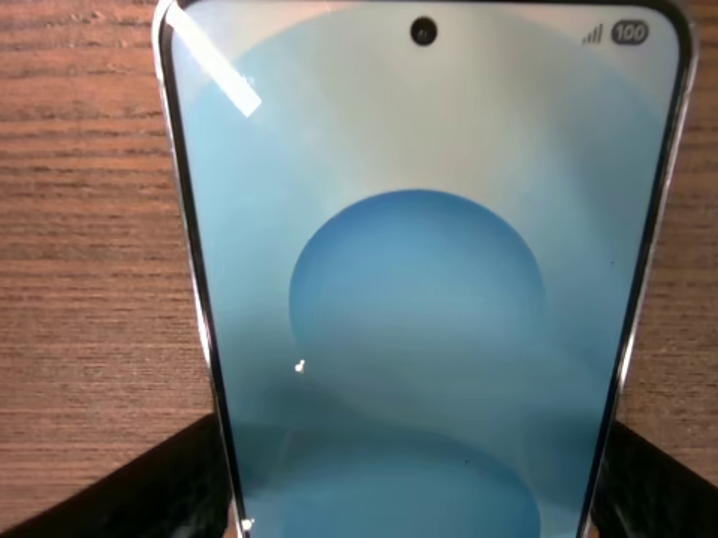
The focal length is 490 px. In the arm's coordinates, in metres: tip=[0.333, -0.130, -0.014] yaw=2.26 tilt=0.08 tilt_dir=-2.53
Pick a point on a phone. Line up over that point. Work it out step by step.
Phone: at (425, 142)
Going straight down, the gripper lands at: (413, 442)
Error right in the picture ~ 0.001 m
Error up in the picture ~ 0.058 m
Picture right, in the arm's axes = (cos(yaw), sin(yaw)) = (cos(2.26), sin(2.26)) = (-0.636, 0.772)
Picture up, in the arm's axes = (-sin(yaw), cos(yaw)) = (-0.772, -0.636)
Move = error right * picture right + error up * picture up = 0.001 * (-0.636, 0.772) + 0.058 * (-0.772, -0.636) = (-0.045, -0.036) m
New position = tip + move = (0.333, -0.130) + (-0.045, -0.036) = (0.288, -0.166) m
Distance to move = sqrt((-0.045)**2 + (-0.036)**2) = 0.058 m
Lined up already (within 0.02 m)? 0.058 >= 0.02, so no
